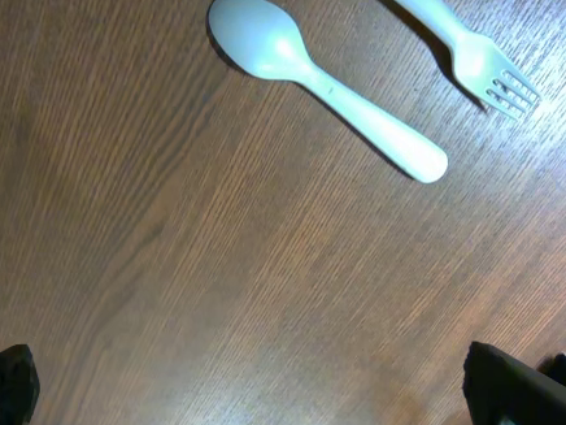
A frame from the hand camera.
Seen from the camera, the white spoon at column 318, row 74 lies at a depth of 226 millimetres.
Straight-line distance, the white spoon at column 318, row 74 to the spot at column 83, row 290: 194 millimetres.
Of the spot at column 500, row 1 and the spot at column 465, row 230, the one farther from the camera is the spot at column 465, row 230.
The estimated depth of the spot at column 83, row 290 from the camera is 259 millimetres.
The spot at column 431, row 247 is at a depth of 287 millimetres.
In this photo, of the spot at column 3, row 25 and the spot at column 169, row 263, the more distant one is the spot at column 169, row 263.
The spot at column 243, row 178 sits 247 millimetres from the camera.
